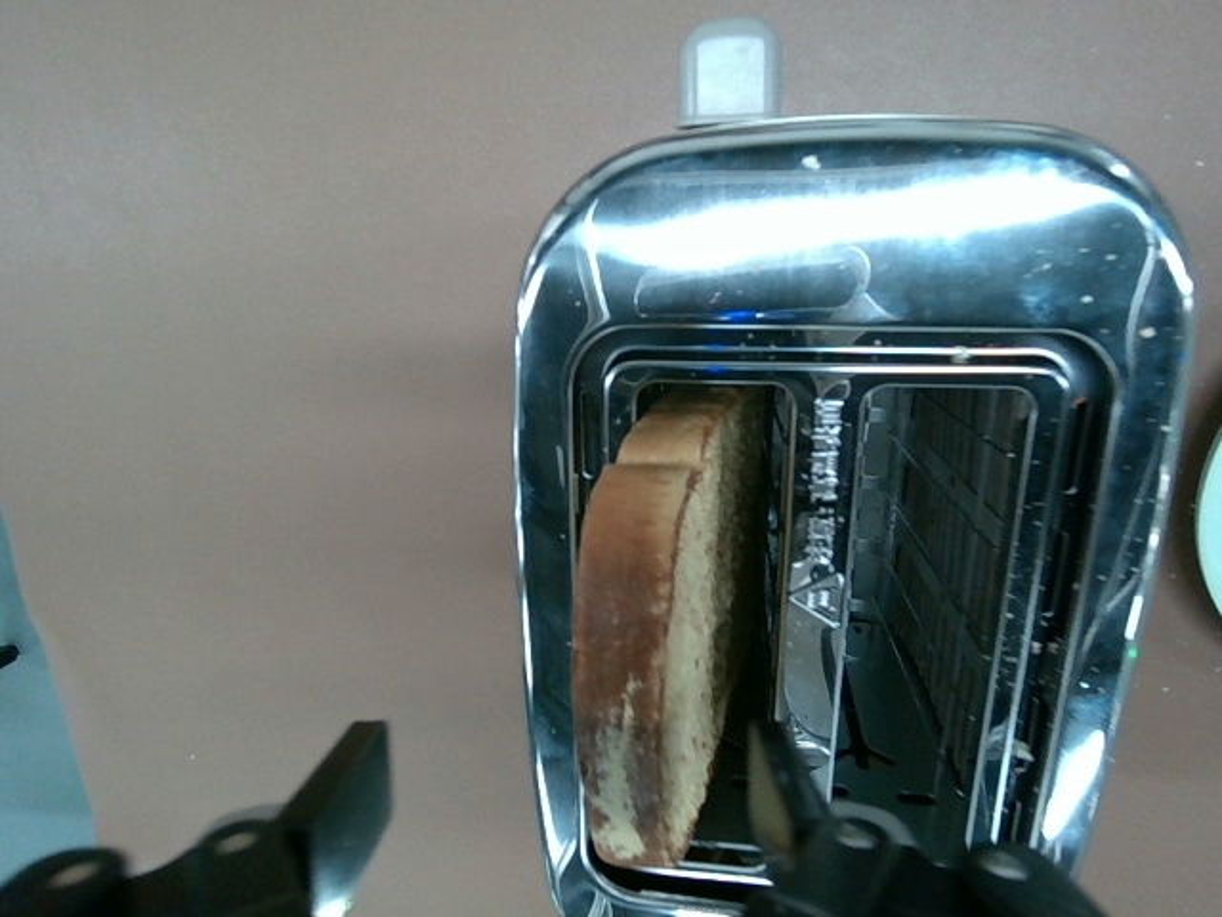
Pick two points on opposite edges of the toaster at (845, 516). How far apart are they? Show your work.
True size ≈ 15.2 cm
Endpoints: (516, 516), (1165, 516)
Apparent size = 1165 - 516 = 649 px
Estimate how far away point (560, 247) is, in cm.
16.7
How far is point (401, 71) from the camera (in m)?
0.34
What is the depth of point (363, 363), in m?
0.38
